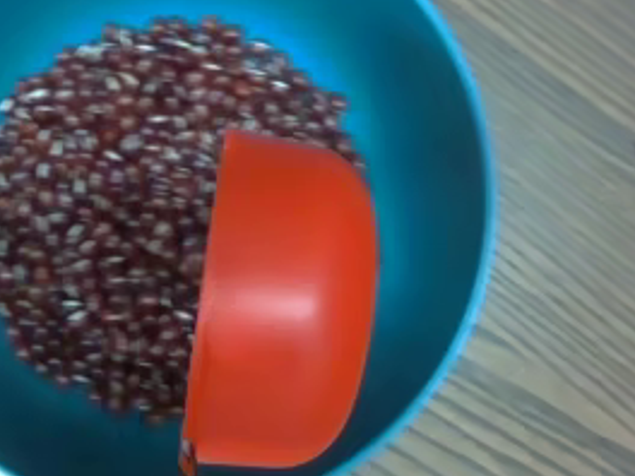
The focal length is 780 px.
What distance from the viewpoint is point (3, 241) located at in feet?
0.77

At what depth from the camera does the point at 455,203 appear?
0.721 feet

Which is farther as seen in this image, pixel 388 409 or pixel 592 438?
pixel 592 438

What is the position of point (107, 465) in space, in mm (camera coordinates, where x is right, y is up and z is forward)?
(-60, -65, 214)

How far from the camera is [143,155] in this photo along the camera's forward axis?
243mm

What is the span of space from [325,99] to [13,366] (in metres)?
0.13

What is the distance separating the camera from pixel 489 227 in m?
0.20

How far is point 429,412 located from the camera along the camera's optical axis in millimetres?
306

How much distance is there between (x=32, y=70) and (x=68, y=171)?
0.04m

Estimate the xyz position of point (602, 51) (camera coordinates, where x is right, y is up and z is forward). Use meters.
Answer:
(0.110, 0.073, 0.324)

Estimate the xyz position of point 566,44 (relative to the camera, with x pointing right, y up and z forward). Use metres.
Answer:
(0.096, 0.076, 0.322)

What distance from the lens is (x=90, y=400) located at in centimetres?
23.8

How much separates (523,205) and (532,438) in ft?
0.29

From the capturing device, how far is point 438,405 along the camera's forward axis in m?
0.31

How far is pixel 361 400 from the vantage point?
0.726 feet

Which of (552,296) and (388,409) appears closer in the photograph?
(388,409)

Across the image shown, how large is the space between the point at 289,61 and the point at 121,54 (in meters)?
0.06

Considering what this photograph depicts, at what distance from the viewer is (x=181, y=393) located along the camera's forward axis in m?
0.24

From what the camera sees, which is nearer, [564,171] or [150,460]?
[150,460]

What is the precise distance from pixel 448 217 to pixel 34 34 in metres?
0.14

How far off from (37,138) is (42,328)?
6.0 centimetres
